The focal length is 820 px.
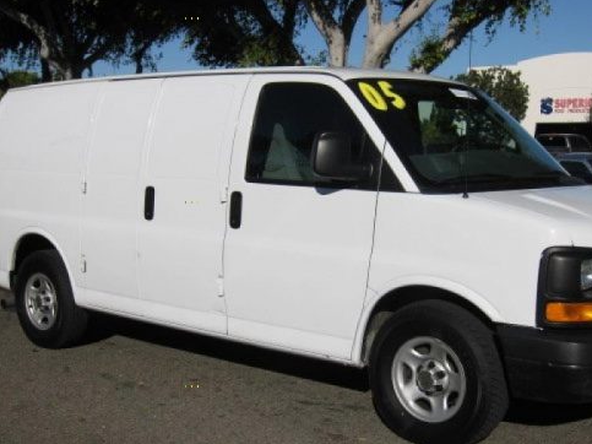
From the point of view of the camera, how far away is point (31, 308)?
6733mm

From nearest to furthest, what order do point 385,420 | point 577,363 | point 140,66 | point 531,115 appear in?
point 577,363 < point 385,420 < point 140,66 < point 531,115

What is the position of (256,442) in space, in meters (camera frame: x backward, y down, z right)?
(-4.56, 1.23, -0.22)

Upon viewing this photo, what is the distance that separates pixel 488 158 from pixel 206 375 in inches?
98.3

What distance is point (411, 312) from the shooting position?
441 centimetres

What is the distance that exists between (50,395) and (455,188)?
2.98 meters

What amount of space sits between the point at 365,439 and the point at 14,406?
89.1 inches

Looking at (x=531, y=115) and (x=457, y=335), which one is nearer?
(x=457, y=335)

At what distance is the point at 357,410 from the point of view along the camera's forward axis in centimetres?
508

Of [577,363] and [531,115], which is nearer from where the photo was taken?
[577,363]

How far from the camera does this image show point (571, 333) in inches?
156

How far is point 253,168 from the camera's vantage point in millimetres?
5160

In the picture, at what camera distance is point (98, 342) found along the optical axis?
683 cm

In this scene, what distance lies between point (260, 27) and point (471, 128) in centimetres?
1167

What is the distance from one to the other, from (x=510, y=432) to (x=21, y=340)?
421 cm

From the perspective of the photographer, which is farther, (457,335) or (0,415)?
(0,415)

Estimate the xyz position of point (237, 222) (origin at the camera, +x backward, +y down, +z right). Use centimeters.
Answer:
(-517, 0, -37)

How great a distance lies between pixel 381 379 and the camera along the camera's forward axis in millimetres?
4561

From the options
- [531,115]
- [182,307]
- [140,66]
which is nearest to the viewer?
[182,307]

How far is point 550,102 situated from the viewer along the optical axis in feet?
158

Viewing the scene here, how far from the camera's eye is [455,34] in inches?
560

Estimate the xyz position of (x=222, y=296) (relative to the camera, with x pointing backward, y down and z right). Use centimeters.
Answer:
(-527, 47, -47)

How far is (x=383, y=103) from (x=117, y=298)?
249 cm
